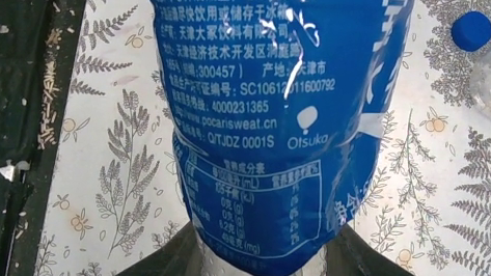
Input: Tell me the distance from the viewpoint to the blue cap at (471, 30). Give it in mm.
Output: roughly 322 millimetres
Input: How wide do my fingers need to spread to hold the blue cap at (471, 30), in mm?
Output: roughly 32 millimetres
